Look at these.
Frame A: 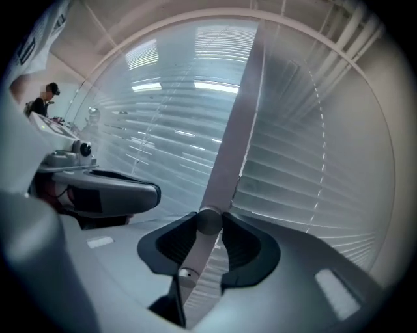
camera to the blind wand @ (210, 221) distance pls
0.10 metres.

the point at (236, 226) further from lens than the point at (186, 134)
Nope.

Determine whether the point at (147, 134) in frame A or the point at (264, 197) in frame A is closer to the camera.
The point at (264, 197) in frame A.

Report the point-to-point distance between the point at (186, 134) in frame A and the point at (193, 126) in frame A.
0.02 metres.

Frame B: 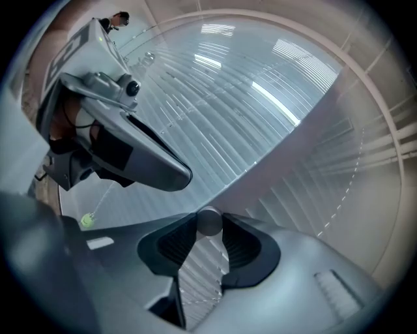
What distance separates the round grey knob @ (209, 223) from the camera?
0.10 metres.

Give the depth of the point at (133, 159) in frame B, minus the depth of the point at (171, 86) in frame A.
-0.16 metres.

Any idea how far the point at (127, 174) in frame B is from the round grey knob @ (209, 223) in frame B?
0.10 metres.

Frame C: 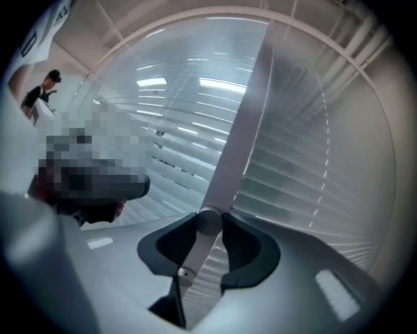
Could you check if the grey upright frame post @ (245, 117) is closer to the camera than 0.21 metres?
Yep.

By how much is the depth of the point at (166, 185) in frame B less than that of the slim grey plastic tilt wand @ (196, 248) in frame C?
0.03 metres.

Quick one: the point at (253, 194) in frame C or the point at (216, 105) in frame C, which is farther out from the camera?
The point at (216, 105) in frame C.

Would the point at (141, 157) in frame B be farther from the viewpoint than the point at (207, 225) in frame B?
Nope.

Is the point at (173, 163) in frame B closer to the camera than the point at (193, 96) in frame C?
Yep.

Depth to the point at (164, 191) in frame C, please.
0.19 metres.

